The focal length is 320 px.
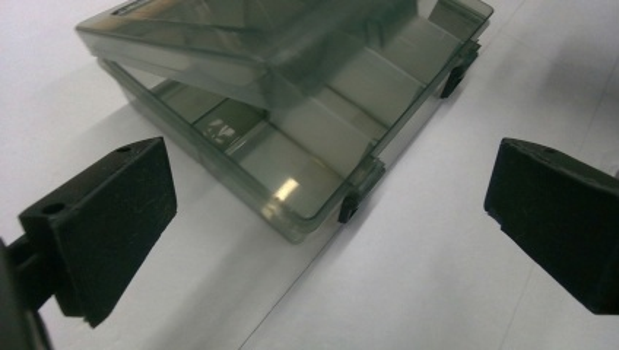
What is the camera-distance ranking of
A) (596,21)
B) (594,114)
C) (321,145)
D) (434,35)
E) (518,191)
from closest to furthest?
(518,191), (321,145), (434,35), (594,114), (596,21)

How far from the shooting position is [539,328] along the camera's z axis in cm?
15.1

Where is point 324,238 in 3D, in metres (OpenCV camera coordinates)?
(0.008, 0.032, 0.157)

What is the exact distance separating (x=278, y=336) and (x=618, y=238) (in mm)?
118

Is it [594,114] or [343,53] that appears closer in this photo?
[343,53]

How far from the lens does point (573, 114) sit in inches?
8.96

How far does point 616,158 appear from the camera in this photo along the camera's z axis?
0.213 meters

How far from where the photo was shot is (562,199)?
0.069m

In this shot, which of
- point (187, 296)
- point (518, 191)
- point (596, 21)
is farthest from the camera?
point (596, 21)

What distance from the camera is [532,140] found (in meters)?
0.209

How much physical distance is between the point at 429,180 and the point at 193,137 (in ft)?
0.427

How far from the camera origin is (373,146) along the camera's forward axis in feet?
0.438

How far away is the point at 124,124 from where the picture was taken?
173 mm

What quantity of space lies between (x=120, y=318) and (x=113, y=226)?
0.090 meters

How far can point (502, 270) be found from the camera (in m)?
0.163

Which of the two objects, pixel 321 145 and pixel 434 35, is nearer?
pixel 321 145

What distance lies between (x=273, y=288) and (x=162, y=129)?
10.2 centimetres

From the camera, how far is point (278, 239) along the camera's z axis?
154 mm

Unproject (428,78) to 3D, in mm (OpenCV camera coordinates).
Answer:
(79, -63, 206)

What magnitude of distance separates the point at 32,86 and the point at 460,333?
258 mm

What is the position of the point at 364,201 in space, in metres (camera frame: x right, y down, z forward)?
(0.030, 0.015, 0.170)

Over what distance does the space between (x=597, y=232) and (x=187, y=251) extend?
0.143 meters

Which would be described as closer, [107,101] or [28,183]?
[28,183]
